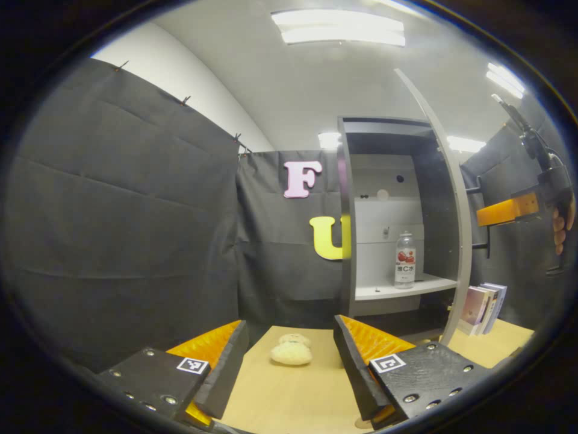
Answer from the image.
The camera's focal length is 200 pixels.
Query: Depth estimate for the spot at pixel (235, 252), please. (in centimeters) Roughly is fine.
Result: 129 centimeters
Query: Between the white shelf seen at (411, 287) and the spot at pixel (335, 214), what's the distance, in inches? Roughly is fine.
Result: 36 inches
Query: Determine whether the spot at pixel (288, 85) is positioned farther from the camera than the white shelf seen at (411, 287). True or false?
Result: true
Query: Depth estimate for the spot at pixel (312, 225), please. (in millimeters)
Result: 1313 millimeters
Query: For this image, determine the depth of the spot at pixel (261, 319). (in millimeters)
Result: 1167 millimeters
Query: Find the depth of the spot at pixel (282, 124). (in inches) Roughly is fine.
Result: 127 inches
